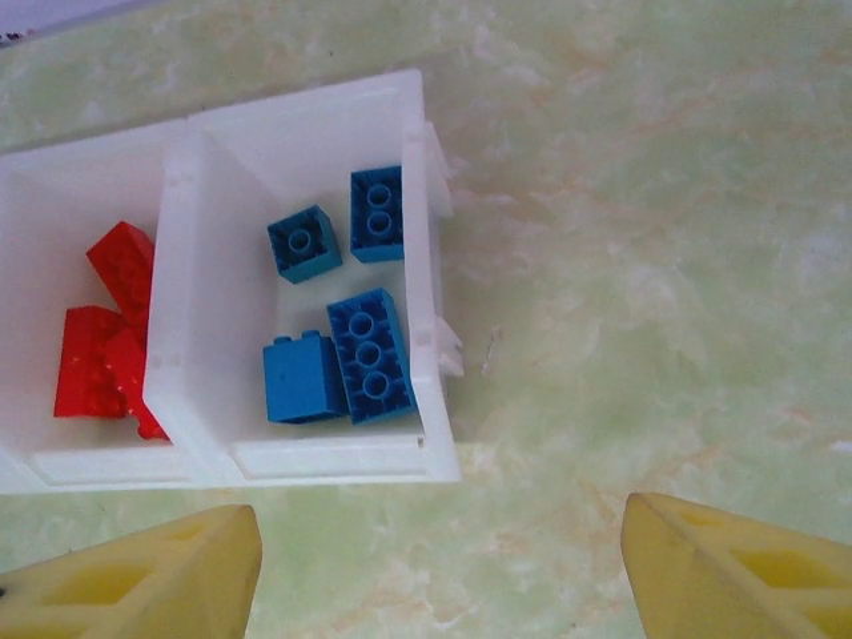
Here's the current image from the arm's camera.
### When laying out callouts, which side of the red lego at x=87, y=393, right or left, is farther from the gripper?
left

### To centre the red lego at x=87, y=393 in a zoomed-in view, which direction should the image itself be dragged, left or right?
right

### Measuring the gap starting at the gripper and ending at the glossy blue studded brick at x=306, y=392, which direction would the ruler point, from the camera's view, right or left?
left

